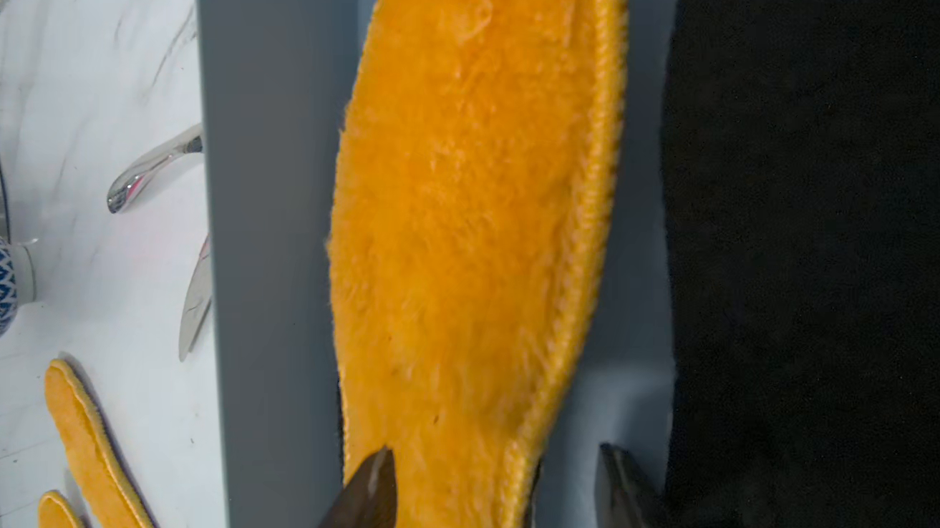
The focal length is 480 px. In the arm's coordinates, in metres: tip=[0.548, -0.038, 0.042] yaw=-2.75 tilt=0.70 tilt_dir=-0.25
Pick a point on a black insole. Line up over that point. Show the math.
Black insole: at (933, 165)
Going straight down, the gripper lands at: (500, 477)
Error right in the picture: about 0.062 m
Error up in the picture: about 0.058 m
Picture right, in the arm's axes = (cos(yaw), sin(yaw)) = (cos(-2.75), sin(-2.75)) = (-0.924, -0.382)
Picture up, in the arm's axes = (-sin(yaw), cos(yaw)) = (0.382, -0.924)
Move = error right * picture right + error up * picture up = 0.062 * (-0.924, -0.382) + 0.058 * (0.382, -0.924) = (-0.035, -0.077) m
Goal = tip + move = (0.548, -0.038) + (-0.035, -0.077) = (0.513, -0.115) m
Length of the move = sqrt((-0.035)^2 + (-0.077)^2) = 0.085 m
Lined up already (within 0.02 m)? 0.085 >= 0.02, so no
